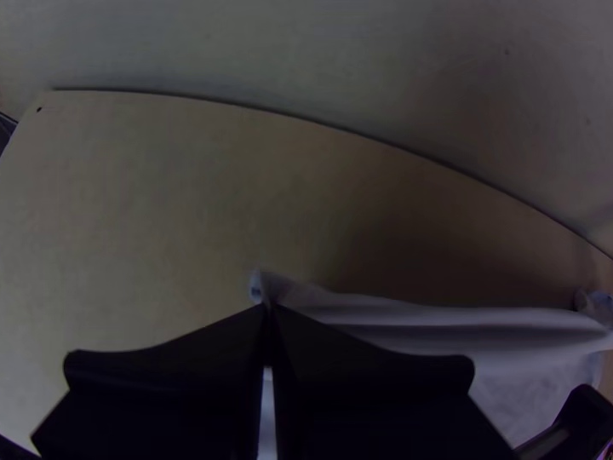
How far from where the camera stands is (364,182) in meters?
0.260

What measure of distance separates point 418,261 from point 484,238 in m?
0.107

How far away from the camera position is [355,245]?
0.237 m

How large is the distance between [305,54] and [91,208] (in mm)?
213

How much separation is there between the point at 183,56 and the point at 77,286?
21.3cm

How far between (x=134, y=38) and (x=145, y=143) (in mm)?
102

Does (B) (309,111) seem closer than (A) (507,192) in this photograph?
Yes

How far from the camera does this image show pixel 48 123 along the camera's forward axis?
0.636ft

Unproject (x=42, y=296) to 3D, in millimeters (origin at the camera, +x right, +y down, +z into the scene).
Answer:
(-201, 52, 155)

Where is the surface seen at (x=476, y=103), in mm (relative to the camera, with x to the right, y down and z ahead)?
(161, -116, 222)

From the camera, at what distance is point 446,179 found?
0.974ft

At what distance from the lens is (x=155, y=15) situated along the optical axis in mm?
167

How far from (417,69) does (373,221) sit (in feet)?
0.450

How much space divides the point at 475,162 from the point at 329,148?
179 mm

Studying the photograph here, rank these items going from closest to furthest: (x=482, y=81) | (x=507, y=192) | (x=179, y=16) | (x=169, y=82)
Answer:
(x=179, y=16)
(x=482, y=81)
(x=169, y=82)
(x=507, y=192)

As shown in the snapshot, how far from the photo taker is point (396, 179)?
27.3 centimetres

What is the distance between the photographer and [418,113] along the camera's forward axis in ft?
0.827

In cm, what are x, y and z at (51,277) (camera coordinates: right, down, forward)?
(-19.4, 3.7, 16.1)

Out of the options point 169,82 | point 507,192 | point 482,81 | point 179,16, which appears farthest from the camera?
point 507,192

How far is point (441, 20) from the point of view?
158mm

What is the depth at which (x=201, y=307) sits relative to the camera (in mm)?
189

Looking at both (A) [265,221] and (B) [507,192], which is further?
(B) [507,192]
